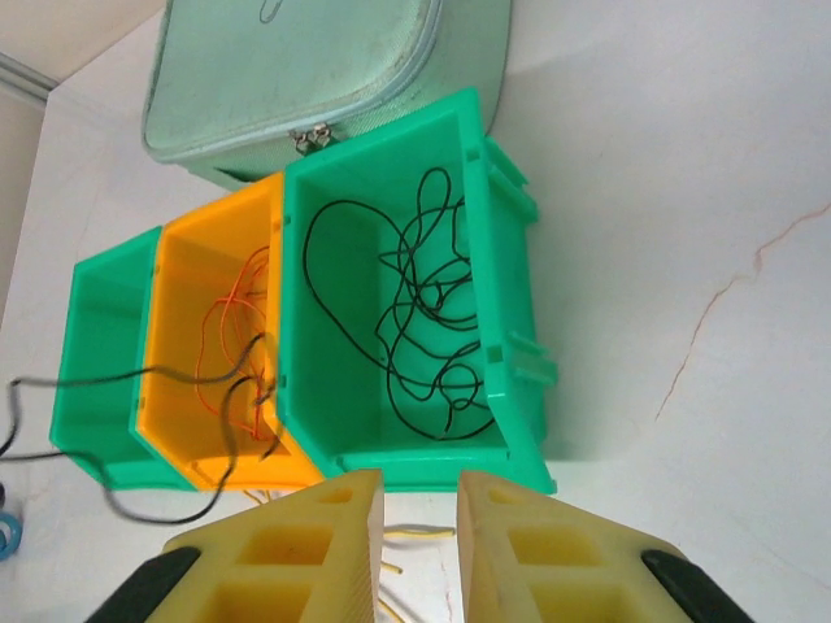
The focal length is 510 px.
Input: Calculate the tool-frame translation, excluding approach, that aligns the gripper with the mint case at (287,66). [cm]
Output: Left: 7.7 cm, up: 6.7 cm.
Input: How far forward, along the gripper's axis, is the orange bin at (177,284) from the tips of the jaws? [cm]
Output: 24.4 cm.
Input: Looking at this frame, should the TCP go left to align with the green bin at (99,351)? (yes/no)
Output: Yes.
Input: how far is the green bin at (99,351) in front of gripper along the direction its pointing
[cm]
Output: 27.9 cm.
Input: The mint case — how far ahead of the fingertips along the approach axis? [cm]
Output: 25.9 cm.
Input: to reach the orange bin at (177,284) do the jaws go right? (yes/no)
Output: No.
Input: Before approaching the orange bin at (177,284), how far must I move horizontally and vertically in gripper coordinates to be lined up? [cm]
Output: Left: 16.3 cm, down: 6.6 cm.
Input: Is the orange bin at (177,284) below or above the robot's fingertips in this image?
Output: Above.
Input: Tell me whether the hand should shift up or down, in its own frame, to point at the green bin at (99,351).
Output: Down.
